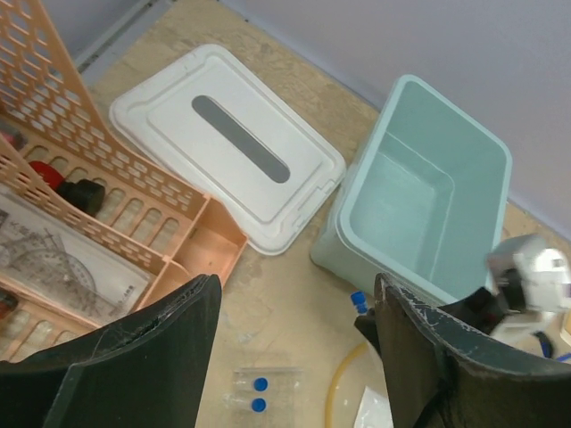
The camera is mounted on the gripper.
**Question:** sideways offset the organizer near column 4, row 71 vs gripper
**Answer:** Left: 28.2 cm

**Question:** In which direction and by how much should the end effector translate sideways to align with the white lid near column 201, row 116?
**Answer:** Left: 15.0 cm

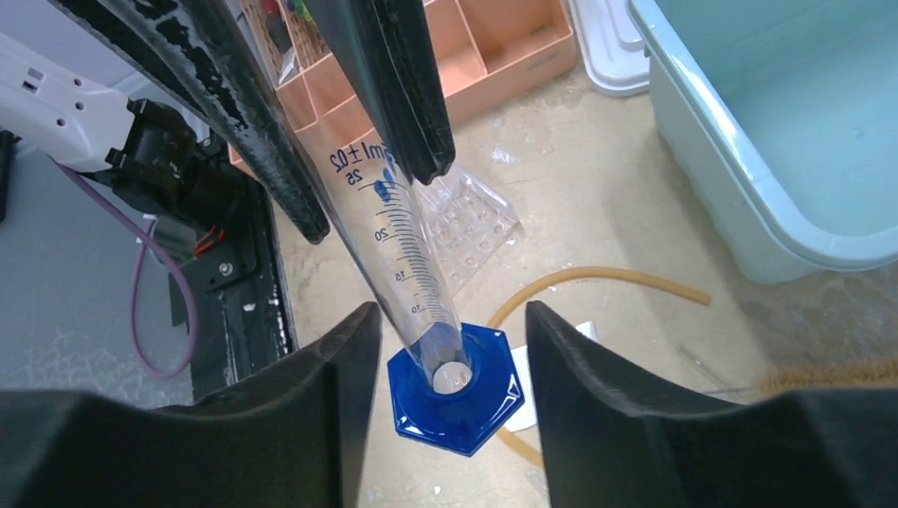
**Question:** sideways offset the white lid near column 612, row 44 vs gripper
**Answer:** Right: 14.3 cm

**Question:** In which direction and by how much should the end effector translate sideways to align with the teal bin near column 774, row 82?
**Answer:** Right: 26.0 cm

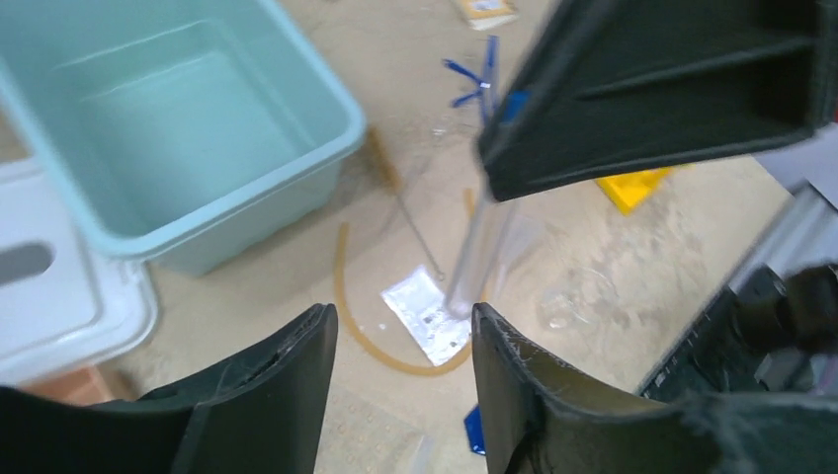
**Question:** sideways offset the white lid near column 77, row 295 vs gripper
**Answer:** Left: 29.8 cm

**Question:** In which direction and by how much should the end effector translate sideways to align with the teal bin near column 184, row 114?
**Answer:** Left: 25.8 cm

